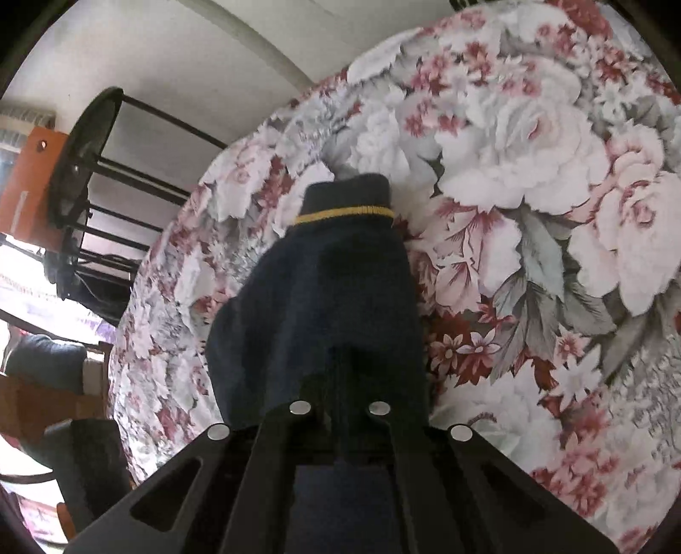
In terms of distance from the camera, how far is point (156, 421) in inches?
12.10

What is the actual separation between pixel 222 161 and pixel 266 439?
0.30 meters

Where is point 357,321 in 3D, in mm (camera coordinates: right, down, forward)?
(7, 14, 120)

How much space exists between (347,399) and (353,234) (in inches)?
3.04

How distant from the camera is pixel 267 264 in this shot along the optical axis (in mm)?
155

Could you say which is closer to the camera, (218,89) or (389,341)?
(389,341)

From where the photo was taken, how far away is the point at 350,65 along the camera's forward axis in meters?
0.17

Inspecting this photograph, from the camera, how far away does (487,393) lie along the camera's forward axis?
10.5 centimetres

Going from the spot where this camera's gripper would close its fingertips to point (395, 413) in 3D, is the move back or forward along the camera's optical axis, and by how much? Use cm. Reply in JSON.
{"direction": "back", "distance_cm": 5.1}

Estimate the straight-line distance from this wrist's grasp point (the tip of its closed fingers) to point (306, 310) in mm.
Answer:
32

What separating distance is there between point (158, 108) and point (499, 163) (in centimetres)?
76.8

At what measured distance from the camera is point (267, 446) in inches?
2.40

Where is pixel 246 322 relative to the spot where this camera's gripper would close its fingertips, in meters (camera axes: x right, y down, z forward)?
(-0.061, -0.016, 0.028)

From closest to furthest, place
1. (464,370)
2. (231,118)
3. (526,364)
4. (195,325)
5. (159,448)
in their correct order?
(526,364) → (464,370) → (195,325) → (159,448) → (231,118)

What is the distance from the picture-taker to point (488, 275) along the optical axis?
0.376ft

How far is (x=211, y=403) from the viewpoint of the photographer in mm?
230

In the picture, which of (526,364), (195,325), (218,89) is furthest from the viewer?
(218,89)

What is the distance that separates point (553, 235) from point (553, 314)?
0.123ft

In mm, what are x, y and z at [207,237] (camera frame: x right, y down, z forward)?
(-147, -57, 258)

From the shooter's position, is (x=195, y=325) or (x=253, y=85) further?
(x=253, y=85)

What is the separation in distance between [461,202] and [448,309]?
0.186 ft

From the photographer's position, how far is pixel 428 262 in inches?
5.31

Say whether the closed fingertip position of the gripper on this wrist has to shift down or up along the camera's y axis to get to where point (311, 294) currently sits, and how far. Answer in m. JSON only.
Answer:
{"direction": "up", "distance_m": 0.034}

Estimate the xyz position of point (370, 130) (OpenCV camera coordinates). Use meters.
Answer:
(0.017, -0.097, 0.138)

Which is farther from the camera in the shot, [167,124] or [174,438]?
[167,124]

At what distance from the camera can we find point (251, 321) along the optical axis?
0.512 feet

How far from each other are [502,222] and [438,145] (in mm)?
53
